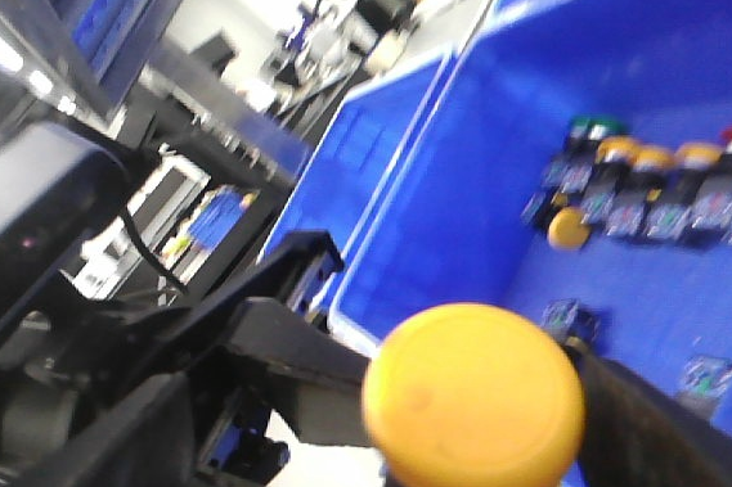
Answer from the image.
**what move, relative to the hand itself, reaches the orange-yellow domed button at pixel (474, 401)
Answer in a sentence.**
The fingertips need to go 14 mm right, 9 mm up and 9 mm back.

